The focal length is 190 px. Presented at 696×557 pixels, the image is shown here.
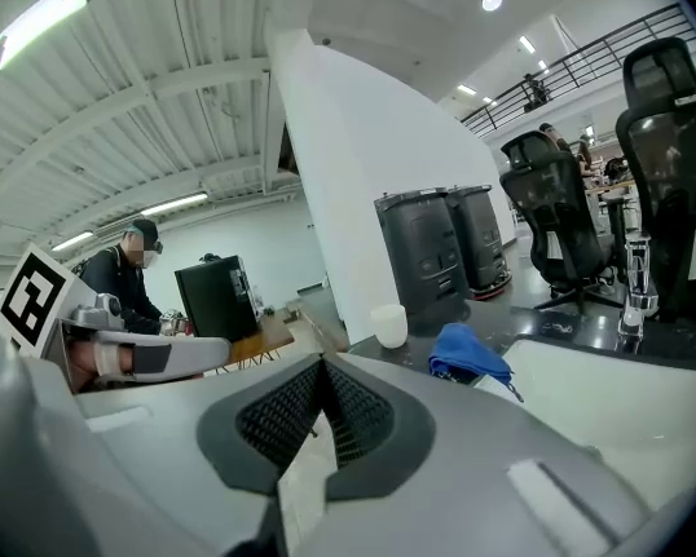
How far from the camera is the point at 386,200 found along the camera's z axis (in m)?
1.15

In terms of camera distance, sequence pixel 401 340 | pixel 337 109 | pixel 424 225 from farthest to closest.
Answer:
1. pixel 424 225
2. pixel 337 109
3. pixel 401 340

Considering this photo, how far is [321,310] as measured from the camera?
2.65 m

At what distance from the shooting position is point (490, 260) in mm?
1604

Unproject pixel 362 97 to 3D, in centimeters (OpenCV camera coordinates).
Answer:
(21.8, -197.9, 163.0)

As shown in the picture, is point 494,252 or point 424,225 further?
point 494,252

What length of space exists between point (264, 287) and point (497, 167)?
5658 millimetres

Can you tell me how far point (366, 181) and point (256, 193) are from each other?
3753 mm

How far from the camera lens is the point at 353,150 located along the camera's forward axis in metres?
0.85

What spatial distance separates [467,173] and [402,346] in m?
3.13

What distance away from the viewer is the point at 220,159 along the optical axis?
2265 millimetres

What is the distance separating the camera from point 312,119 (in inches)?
29.93

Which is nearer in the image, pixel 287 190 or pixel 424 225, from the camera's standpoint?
pixel 424 225

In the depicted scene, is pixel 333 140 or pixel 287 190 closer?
pixel 333 140

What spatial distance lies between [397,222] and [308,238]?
135.70 inches

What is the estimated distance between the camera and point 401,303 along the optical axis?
129.8 cm

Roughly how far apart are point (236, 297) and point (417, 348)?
39.36 inches

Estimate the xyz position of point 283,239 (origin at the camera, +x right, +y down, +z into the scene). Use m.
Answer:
(-1.428, -0.860, 4.122)

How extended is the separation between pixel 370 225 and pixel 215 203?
409.0cm

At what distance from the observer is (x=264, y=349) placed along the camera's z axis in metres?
0.89

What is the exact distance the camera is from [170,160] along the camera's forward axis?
1.73m

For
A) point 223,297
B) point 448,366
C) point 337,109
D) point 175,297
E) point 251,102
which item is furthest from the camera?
point 175,297

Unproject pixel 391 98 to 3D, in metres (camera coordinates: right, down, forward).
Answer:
(0.614, -2.242, 1.864)
